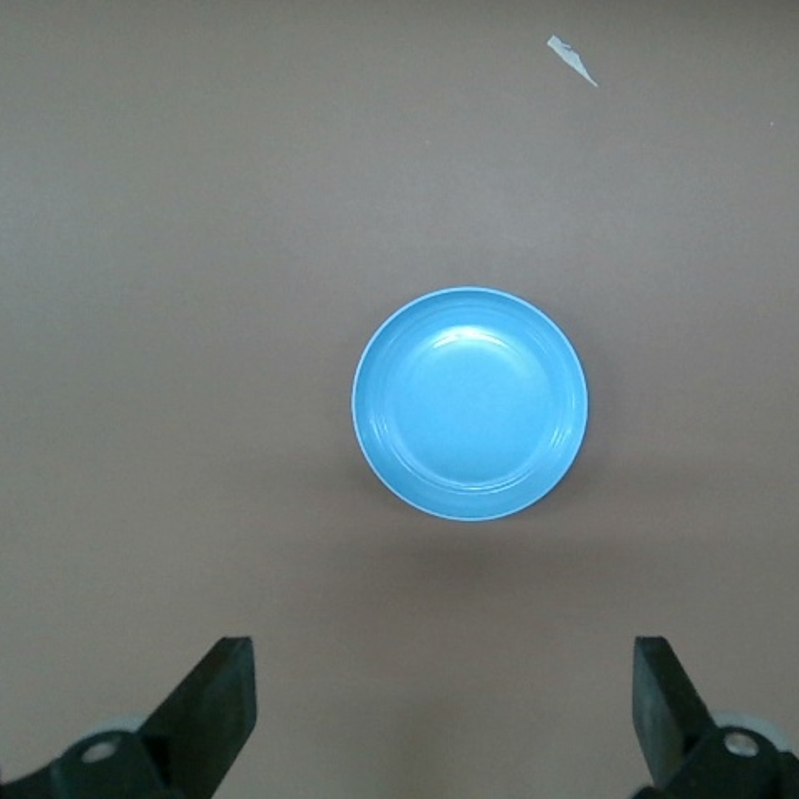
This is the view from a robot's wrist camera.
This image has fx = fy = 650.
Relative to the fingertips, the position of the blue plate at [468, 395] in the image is higher.
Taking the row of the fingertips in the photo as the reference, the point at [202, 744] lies below it.
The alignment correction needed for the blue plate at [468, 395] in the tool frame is 0.6 cm left and 3.7 cm up.
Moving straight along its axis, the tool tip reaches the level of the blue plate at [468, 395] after 40.1 cm.
